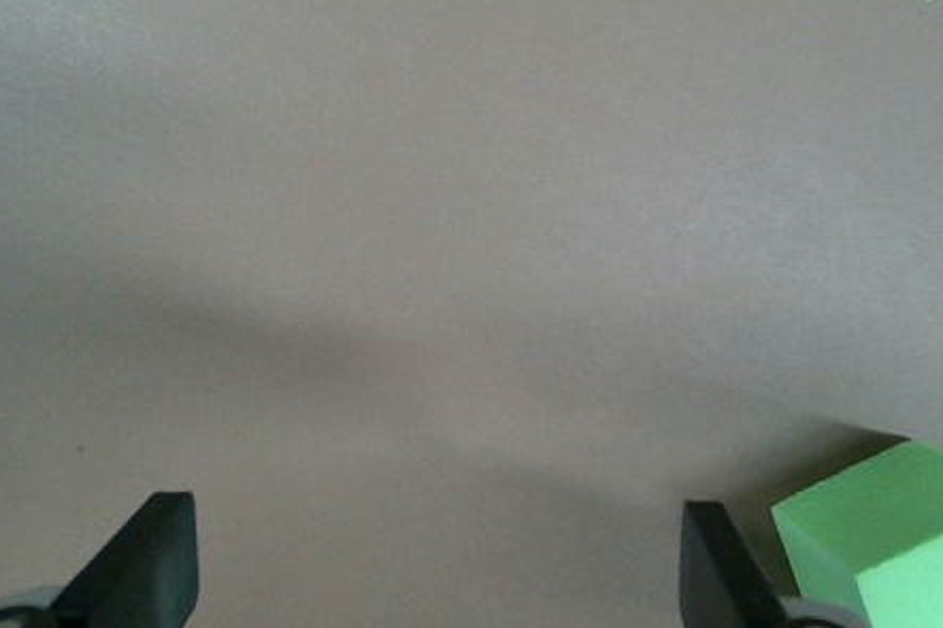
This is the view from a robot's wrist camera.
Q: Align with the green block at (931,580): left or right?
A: Confirmed: right.
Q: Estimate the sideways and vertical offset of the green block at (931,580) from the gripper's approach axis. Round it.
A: You'd move 14cm right and 5cm down.
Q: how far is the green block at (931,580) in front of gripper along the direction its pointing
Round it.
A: Around 7cm forward.
